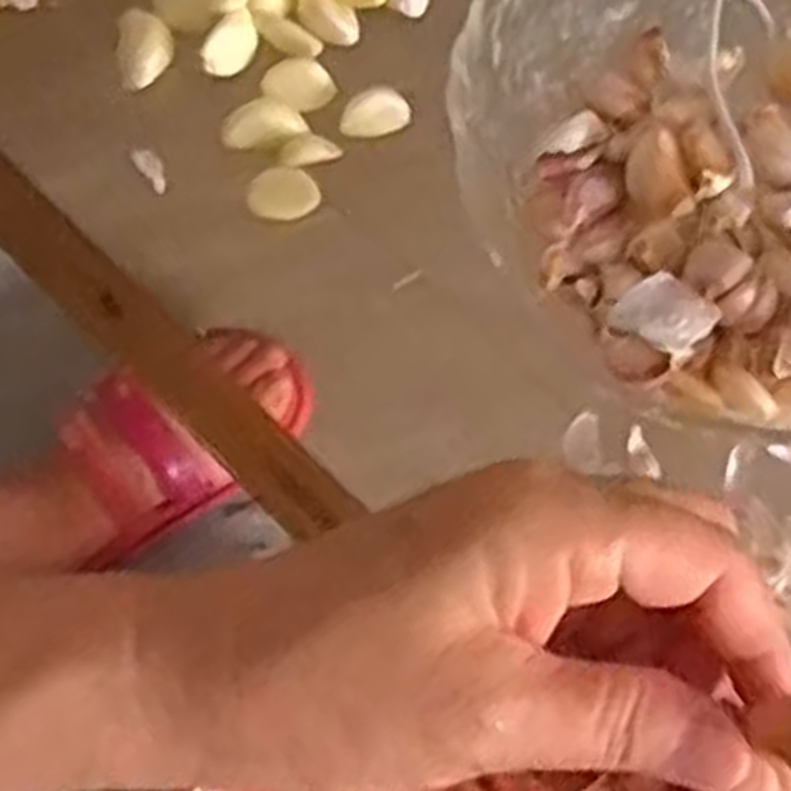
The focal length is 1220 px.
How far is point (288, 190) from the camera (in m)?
0.404
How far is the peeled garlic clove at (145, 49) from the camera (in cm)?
43.0
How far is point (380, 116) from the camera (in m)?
0.408
